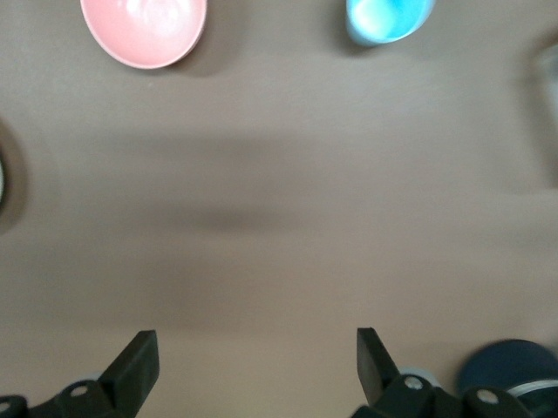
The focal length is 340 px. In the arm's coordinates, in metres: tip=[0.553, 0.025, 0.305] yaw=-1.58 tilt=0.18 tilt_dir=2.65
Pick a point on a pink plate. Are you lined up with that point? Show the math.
Pink plate: pixel (146, 34)
Spot straight below the gripper: (289, 194)
Gap right in the picture ≈ -0.170 m
Gap up in the picture ≈ 0.200 m
Picture right, in the arm's axes = (cos(yaw), sin(yaw)) = (cos(-1.58), sin(-1.58)) = (-0.009, -1.000)
Picture up, in the arm's axes = (-sin(yaw), cos(yaw)) = (1.000, -0.009)
Move = gap right × picture right + gap up × picture up = -0.170 × (-0.009, -1.000) + 0.200 × (1.000, -0.009) = (0.202, 0.168) m
New position = tip + move = (0.553, 0.025) + (0.202, 0.168) = (0.755, 0.193) m
Length of the move = √(0.202² + 0.168²) = 0.263 m
Lined up (within 0.02 m)? 0.263 ≥ 0.02, so no
